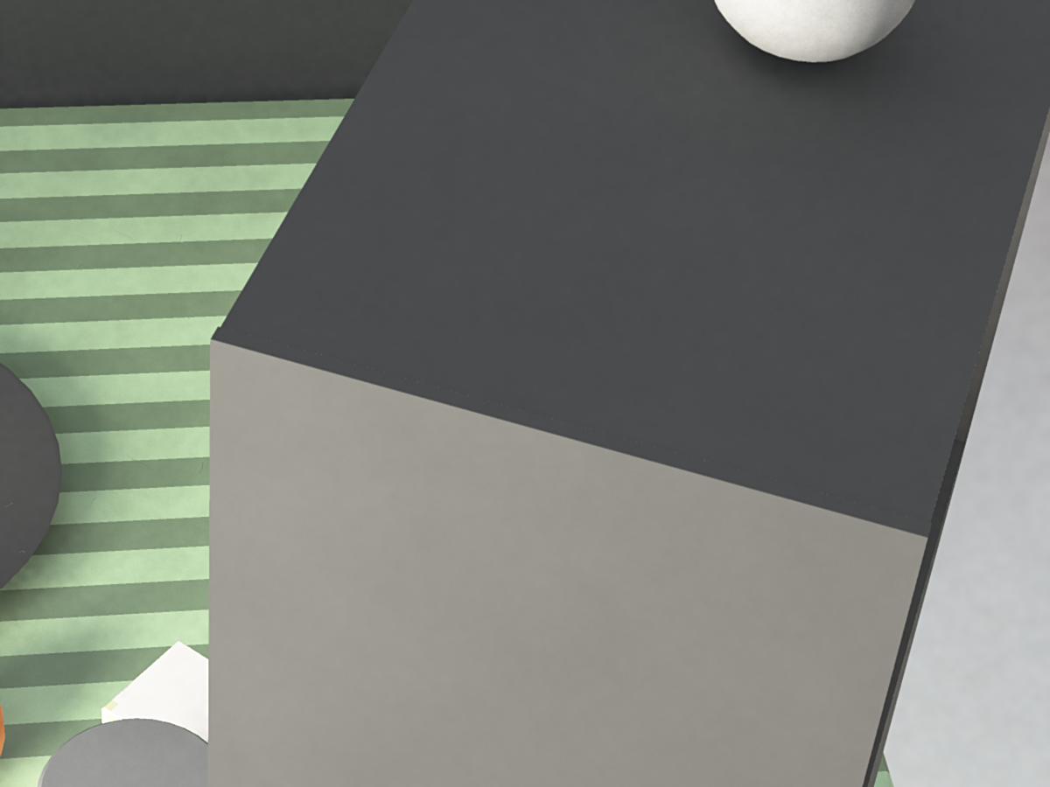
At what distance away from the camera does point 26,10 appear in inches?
67.01

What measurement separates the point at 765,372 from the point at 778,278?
1.53 inches

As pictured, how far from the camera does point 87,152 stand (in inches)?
66.87

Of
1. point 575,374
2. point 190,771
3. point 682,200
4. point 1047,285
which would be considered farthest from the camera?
point 1047,285

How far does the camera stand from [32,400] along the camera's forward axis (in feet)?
4.960

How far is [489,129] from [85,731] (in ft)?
1.596

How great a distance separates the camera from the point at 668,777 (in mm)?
809

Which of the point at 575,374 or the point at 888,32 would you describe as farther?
the point at 888,32

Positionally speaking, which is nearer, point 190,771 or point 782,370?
point 782,370

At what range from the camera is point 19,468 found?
1.486m

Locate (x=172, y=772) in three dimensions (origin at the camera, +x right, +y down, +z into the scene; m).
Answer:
(-0.149, 0.161, 1.203)

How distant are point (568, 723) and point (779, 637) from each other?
0.263 ft

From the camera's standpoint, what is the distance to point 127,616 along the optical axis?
1440 millimetres

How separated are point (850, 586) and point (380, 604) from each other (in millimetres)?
140

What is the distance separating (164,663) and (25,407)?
0.216 metres

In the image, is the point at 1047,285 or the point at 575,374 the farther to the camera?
the point at 1047,285

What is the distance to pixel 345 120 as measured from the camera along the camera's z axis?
0.818 metres

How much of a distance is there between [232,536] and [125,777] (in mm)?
429

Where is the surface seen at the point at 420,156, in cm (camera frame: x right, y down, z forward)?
(-3.0, -6.8, 80.9)

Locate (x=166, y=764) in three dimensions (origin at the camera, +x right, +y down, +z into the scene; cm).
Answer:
(-15.2, 15.8, 120.6)

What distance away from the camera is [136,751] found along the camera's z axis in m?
1.210

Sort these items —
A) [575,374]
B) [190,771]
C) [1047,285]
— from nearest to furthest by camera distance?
[575,374], [190,771], [1047,285]

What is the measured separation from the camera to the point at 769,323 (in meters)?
0.770
